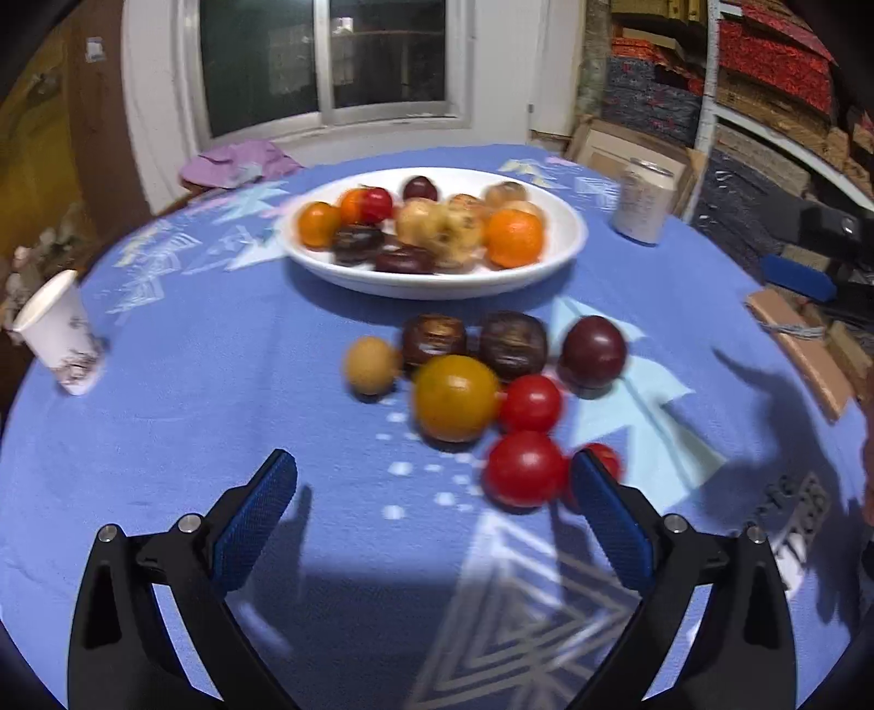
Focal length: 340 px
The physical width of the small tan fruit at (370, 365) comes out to 1.1 inches.
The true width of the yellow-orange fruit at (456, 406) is 1.4 inches.
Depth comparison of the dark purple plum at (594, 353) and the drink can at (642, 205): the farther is the drink can.
